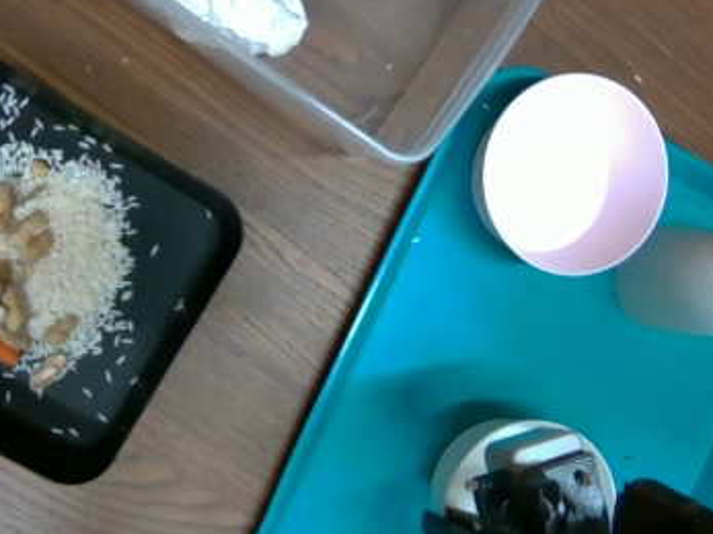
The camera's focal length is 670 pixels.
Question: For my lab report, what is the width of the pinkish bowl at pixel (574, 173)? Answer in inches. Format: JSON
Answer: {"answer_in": 4.6}

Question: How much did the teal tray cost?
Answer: Can't tell from the photo.

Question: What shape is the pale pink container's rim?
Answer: The rim is round.

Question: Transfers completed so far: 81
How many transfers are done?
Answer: 81 transfers

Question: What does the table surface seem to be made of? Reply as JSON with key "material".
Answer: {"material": "wood"}

